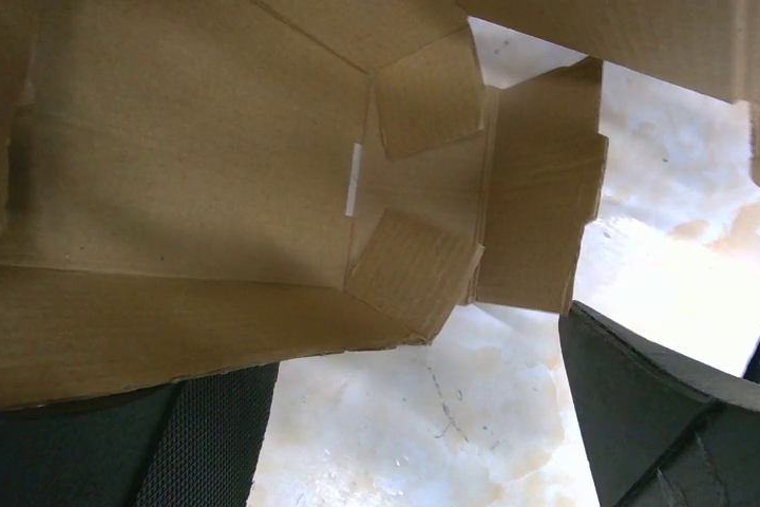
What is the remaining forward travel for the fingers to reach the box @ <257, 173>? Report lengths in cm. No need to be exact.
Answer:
The box @ <257, 173>: 3cm.
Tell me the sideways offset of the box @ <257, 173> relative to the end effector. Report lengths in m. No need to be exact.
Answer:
It comes to 0.05m left.
